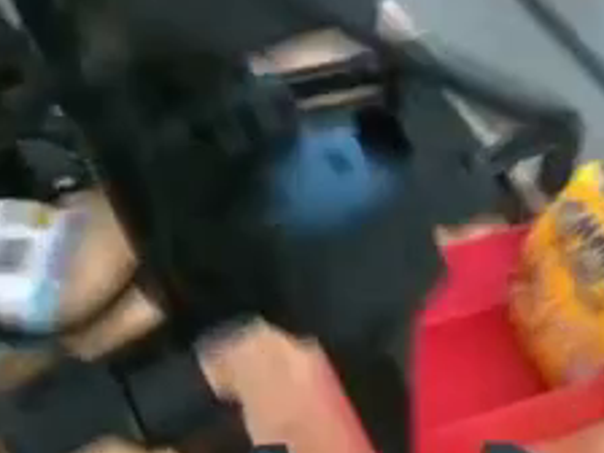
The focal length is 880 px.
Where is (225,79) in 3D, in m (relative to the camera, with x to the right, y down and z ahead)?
(-0.022, -0.041, 0.253)

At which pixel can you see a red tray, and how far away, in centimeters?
[494,362], 57.6 centimeters

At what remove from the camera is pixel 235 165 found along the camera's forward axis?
251 millimetres

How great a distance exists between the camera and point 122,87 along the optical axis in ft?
0.799

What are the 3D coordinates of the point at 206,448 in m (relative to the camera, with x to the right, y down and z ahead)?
(-0.030, 0.069, 0.267)

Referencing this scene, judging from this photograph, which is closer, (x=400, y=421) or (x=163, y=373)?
(x=163, y=373)

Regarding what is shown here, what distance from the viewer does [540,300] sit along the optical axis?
0.539 meters

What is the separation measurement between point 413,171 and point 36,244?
16.21 inches

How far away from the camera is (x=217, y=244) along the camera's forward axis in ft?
0.833

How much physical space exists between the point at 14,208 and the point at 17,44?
11.4 cm

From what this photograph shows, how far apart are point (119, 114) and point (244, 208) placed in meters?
0.044

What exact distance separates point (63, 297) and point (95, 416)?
15.35 inches

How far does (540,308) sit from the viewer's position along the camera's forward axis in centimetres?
53.9

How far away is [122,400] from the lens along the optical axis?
0.807 ft

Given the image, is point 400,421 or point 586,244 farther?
point 586,244

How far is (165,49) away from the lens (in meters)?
0.207

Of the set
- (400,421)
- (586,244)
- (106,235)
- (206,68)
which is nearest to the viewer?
(206,68)

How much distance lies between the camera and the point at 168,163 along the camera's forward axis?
25.1 centimetres
